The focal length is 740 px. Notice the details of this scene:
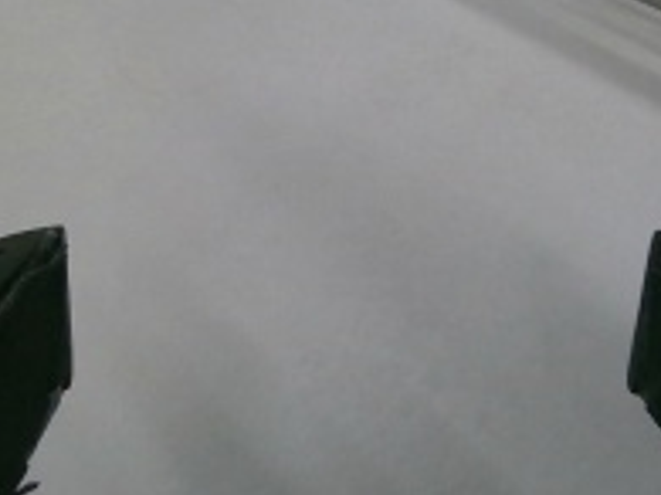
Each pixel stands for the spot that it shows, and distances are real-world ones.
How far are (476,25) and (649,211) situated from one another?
67 mm

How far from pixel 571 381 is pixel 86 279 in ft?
0.322

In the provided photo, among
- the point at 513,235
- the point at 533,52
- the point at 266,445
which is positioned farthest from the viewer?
the point at 533,52

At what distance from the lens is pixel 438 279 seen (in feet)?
0.495

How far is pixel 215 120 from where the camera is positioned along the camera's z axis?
0.178 m

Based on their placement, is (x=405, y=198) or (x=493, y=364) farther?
(x=405, y=198)

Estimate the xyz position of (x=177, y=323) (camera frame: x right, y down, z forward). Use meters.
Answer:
(-0.031, 0.015, 0.147)

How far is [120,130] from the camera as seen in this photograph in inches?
6.98

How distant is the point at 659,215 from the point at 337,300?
69mm

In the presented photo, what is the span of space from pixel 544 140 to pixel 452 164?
0.072 ft

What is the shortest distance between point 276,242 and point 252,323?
2.0 cm

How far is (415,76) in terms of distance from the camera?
183 millimetres

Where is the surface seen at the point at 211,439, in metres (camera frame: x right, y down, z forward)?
(-0.022, 0.035, 0.134)

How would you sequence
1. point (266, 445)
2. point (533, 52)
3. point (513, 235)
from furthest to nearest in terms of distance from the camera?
point (533, 52) > point (513, 235) > point (266, 445)

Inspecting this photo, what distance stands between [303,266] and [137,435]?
4.7cm

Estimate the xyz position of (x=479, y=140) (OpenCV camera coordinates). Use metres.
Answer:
(0.034, -0.025, 0.170)

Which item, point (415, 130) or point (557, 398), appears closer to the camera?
point (557, 398)

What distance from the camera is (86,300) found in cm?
15.1

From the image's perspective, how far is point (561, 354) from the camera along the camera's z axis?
0.463ft

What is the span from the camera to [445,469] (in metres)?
0.130

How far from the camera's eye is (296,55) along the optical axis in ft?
0.620

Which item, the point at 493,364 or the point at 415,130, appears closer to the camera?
the point at 493,364

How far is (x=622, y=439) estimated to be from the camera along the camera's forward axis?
13.2 centimetres
